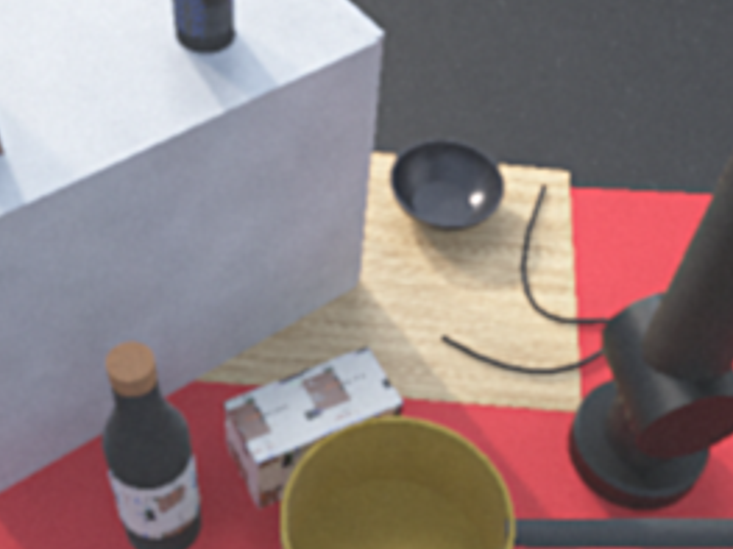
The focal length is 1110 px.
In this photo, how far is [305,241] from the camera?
0.933 m

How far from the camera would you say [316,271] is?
97.7cm

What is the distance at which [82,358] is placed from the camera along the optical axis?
841 mm

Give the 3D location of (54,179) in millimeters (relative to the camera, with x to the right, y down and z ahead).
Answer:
(-195, -58, 715)

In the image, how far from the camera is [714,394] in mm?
787

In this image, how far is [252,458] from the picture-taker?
2.761 ft

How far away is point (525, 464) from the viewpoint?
93.2 cm

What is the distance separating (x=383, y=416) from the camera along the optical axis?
2.868ft

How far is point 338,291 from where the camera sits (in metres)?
1.026

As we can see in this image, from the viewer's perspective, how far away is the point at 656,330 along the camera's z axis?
31.37 inches

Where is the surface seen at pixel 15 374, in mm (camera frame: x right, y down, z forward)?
(-250, 73, 803)

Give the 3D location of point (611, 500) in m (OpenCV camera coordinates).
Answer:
(0.205, 0.189, 0.904)
